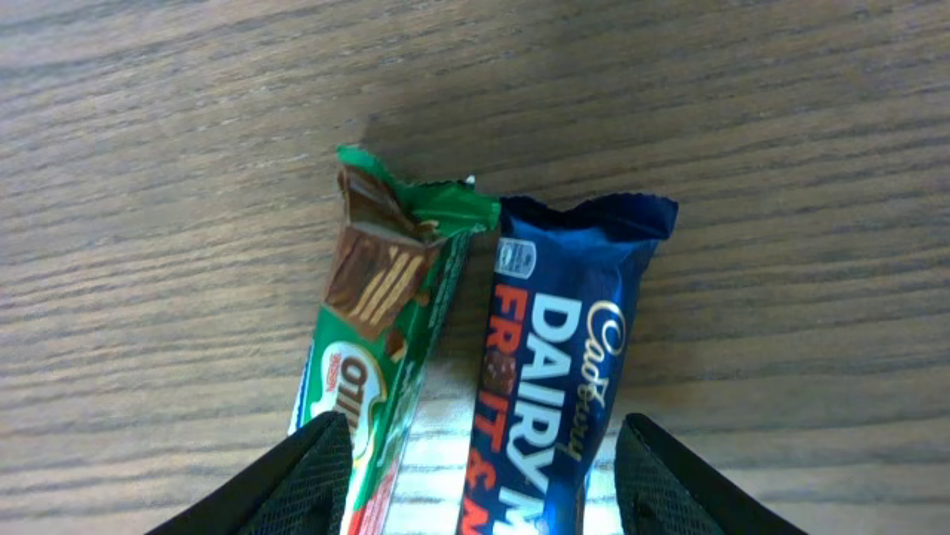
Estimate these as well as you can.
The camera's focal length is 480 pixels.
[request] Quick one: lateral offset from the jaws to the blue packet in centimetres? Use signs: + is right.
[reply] 2.0
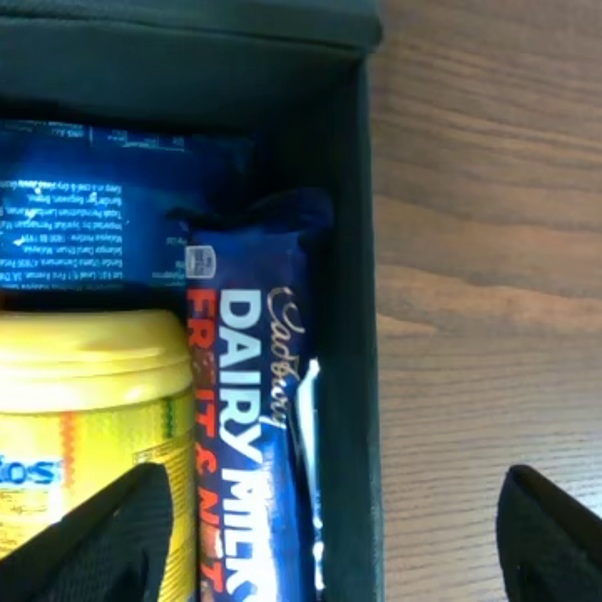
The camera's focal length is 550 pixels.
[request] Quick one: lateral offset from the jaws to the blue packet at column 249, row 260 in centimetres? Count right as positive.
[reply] -1.9
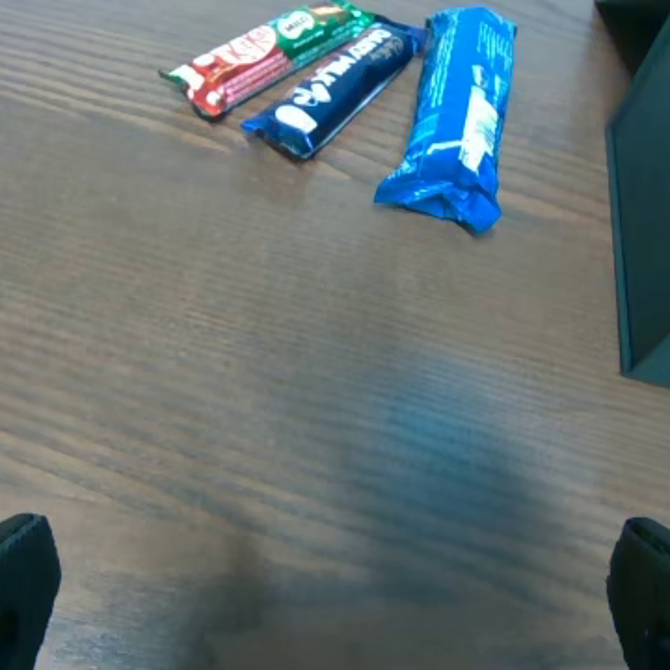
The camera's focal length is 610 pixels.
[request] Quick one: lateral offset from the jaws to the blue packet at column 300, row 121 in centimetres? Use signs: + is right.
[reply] -1.3
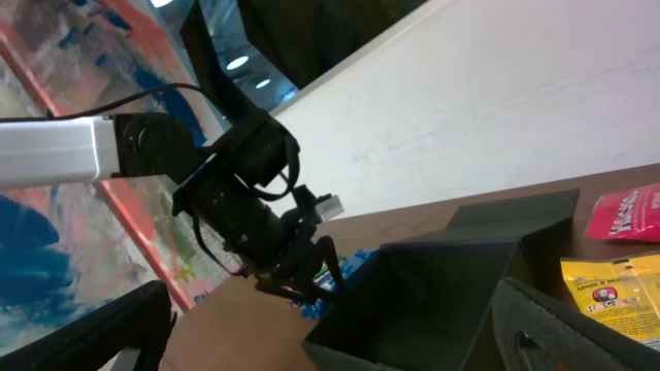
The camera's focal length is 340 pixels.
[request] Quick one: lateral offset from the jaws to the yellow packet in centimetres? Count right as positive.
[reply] 25.3
